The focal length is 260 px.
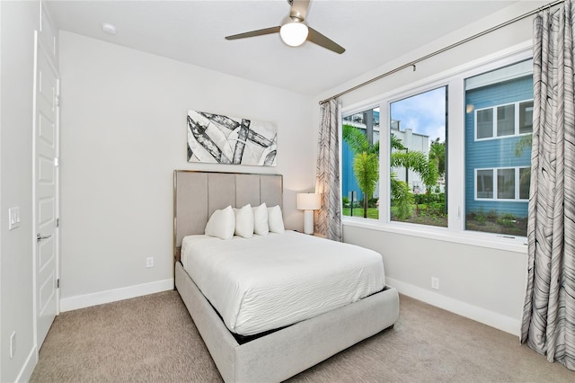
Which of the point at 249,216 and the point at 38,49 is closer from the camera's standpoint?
the point at 38,49

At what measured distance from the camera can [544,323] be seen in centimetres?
195

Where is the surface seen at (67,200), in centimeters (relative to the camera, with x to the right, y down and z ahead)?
(-226, 9, 266)

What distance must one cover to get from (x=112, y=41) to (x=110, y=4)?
0.67m

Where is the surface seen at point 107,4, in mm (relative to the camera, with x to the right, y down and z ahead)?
(-1599, -1655, 2295)

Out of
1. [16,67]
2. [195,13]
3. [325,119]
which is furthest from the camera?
[325,119]

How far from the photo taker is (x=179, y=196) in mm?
3184

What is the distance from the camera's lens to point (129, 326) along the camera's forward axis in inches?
92.1

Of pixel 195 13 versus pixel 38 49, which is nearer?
pixel 38 49

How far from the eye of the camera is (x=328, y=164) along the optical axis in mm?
4039

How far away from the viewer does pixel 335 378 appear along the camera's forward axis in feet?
5.56

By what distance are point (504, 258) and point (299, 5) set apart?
269 cm

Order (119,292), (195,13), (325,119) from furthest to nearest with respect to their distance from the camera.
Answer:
1. (325,119)
2. (119,292)
3. (195,13)

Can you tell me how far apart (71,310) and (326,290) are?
2.65 m

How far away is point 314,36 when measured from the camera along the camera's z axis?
206 centimetres

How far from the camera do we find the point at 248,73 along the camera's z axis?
361 cm

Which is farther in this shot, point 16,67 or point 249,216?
point 249,216

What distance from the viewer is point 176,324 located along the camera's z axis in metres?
2.39

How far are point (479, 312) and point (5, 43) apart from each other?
4.00 m

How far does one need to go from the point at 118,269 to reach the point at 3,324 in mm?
1632

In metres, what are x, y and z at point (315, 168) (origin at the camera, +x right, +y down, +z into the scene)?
(0.50, -0.40, 4.55)

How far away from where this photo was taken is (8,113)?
1449 mm

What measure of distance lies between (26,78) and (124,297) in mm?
2282
